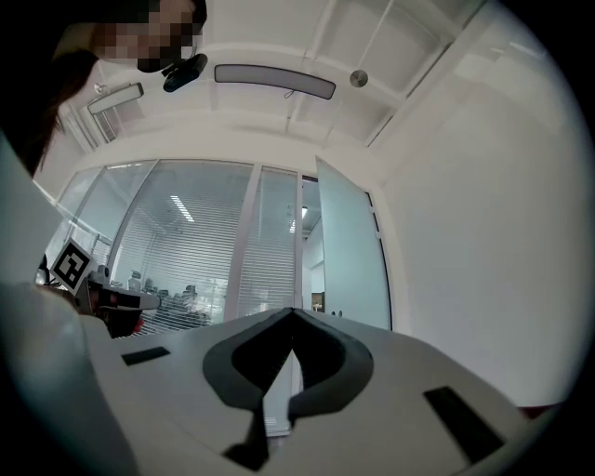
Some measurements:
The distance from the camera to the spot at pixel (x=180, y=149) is 116.3 cm.
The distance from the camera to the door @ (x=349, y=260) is 92.5 cm.
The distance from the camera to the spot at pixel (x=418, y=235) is 113.8 cm.
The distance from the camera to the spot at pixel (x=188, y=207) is 97.3 cm.
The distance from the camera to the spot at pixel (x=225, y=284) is 85.7 cm.
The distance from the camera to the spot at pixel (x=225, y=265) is 90.1 cm.
